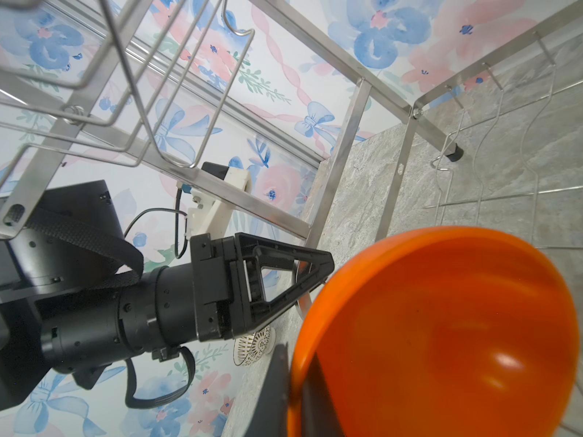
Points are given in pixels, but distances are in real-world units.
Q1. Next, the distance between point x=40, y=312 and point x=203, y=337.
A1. 0.114 m

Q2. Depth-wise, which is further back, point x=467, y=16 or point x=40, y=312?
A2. point x=467, y=16

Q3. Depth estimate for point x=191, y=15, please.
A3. 0.426 m

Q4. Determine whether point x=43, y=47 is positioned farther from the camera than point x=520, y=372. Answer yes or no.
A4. yes

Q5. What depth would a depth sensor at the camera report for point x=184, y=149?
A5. 0.599 m

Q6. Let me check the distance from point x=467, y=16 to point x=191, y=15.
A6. 0.417 m

